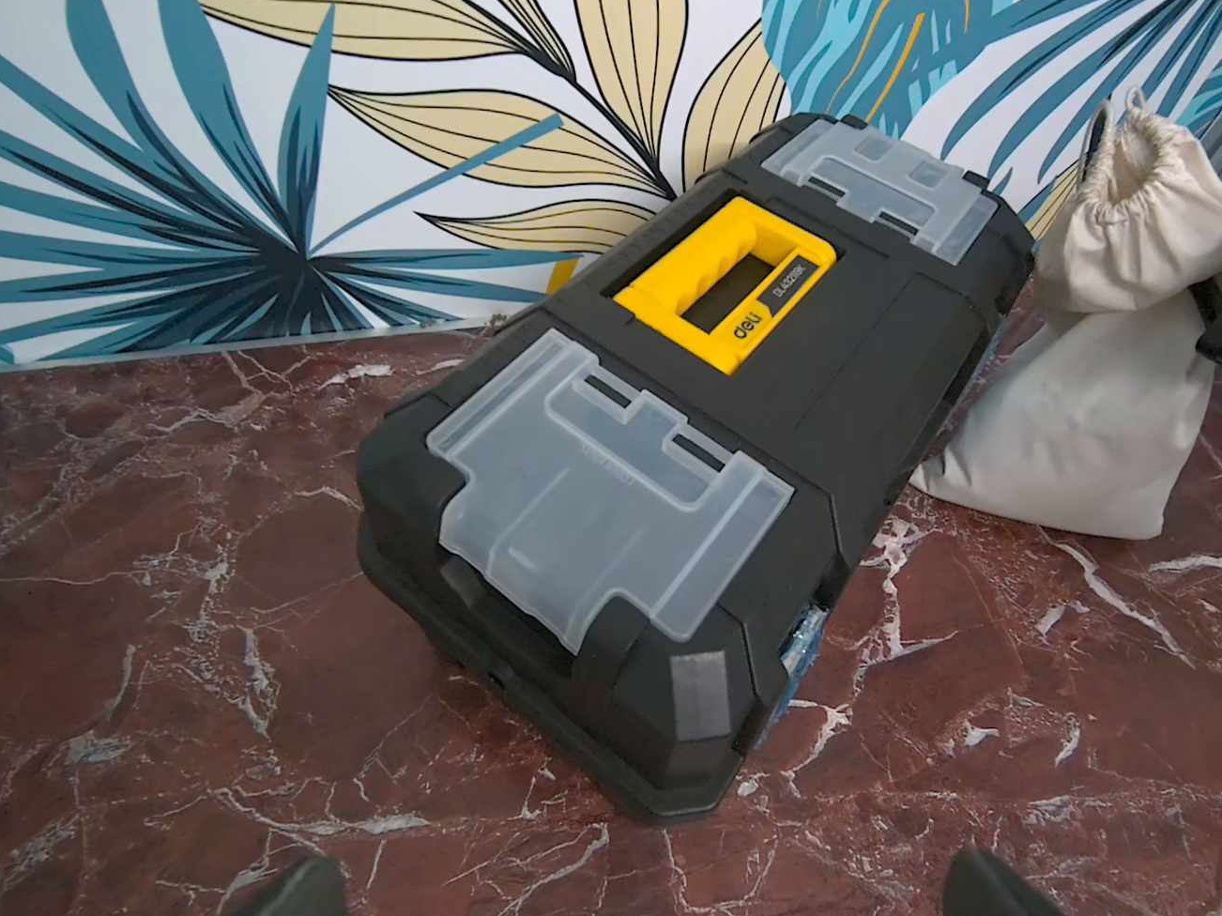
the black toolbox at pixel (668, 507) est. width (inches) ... 7
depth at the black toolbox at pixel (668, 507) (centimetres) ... 24
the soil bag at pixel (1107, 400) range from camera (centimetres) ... 39
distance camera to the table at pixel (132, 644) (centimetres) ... 38
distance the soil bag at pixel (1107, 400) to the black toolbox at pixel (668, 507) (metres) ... 0.32
